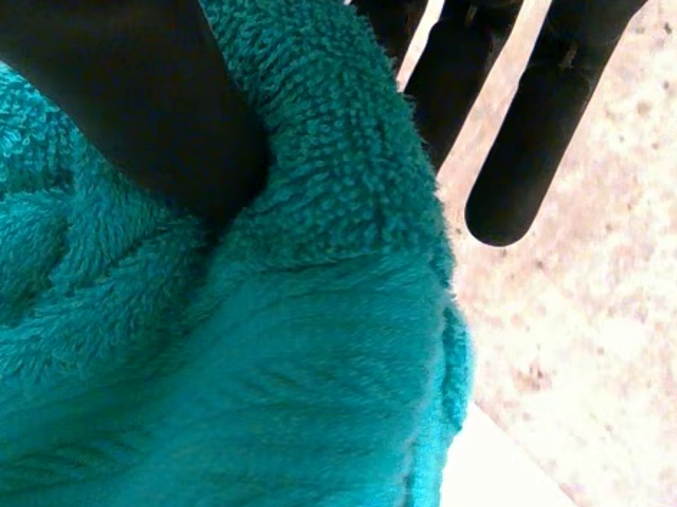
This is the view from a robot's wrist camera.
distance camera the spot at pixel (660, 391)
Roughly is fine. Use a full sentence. The camera sees the spot at pixel (660, 391) at a depth of 56 centimeters.
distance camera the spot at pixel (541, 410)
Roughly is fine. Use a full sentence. The camera sees the spot at pixel (541, 410) at a depth of 62 centimeters.
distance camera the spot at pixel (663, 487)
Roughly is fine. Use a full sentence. The camera sees the spot at pixel (663, 487) at a depth of 57 centimeters.
